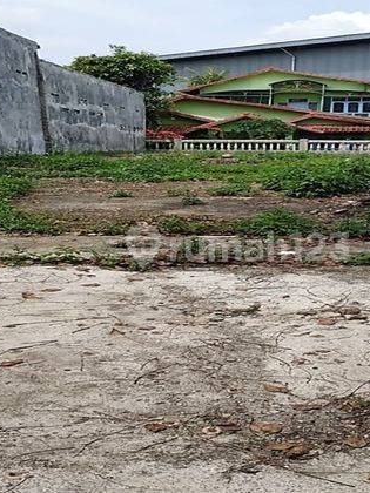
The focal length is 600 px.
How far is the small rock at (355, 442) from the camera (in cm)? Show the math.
Opposite edges: (343, 441), (368, 443)
Actual span ~ 8.2 cm
Span in the image = sqrt((368 - 343)**2 + (443 - 441)**2) = 25 px
Distance = focal length * actual span / span in the image = 600 * 8.2 / 25 = 196.8 cm
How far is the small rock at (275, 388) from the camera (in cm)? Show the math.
Opposite edges: (264, 387), (290, 390)
Actual span ~ 10.5 cm
Span in the image = sqrt((290 - 264)**2 + (390 - 387)**2) = 26 px
Distance = focal length * actual span / span in the image = 600 * 10.5 / 26 = 242.3 cm
